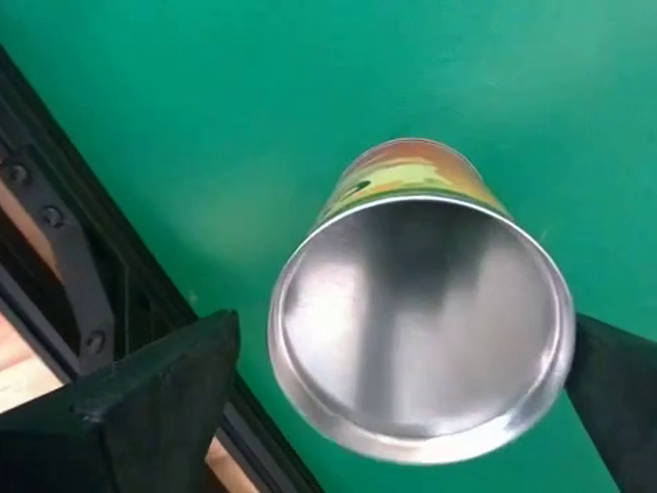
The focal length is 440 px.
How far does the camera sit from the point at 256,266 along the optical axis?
200mm

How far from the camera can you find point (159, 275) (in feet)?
0.668

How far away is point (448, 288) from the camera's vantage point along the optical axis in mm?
93

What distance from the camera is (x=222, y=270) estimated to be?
204mm

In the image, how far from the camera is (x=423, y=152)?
0.138 meters

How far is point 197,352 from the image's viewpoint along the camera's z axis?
0.085 meters

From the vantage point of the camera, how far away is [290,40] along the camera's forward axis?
16.3 cm

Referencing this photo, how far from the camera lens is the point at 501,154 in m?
0.167

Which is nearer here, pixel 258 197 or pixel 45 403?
pixel 45 403

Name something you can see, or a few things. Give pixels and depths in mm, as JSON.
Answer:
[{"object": "can", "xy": [420, 329], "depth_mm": 95}]

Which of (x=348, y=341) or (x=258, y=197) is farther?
(x=258, y=197)

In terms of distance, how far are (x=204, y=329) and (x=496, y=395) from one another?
6.4 centimetres

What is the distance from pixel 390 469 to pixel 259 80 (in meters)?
0.200

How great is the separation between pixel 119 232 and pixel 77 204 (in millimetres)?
21

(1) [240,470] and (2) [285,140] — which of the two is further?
(1) [240,470]

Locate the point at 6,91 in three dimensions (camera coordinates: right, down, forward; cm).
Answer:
(-12.1, -5.9, 17.5)

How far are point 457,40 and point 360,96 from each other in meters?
0.039

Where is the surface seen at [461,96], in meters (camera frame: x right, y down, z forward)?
(0.049, -0.055, 0.161)
